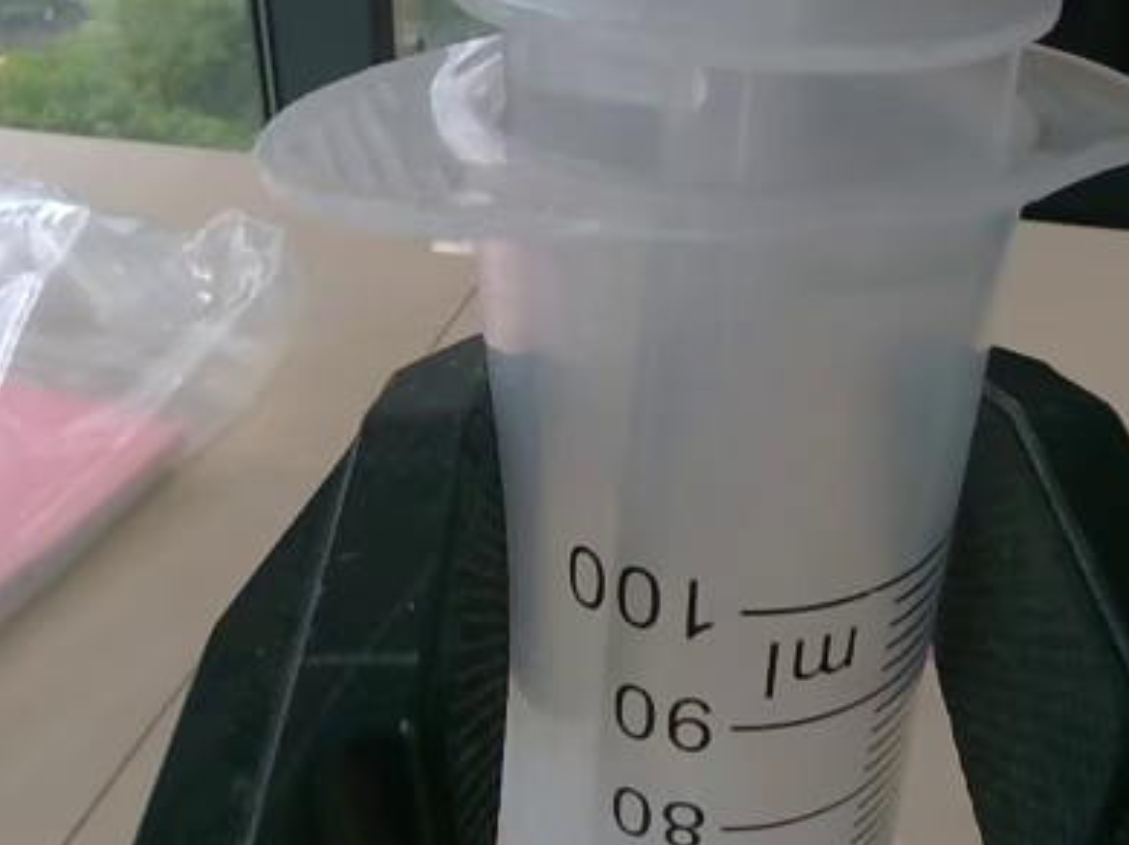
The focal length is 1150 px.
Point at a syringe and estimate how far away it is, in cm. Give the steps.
Location: (733, 559)
Endpoints: (260, 149), (978, 410)
Size in pixels = sqrt((978 - 260)^2 + (410 - 149)^2) = 764 px
True size ≈ 5.3 cm
Depth = focal length * true size / size in pixels = 1150 * 5.3 / 764 = 8.0 cm
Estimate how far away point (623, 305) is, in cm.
7.1
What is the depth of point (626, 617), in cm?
7.8
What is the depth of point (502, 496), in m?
0.08
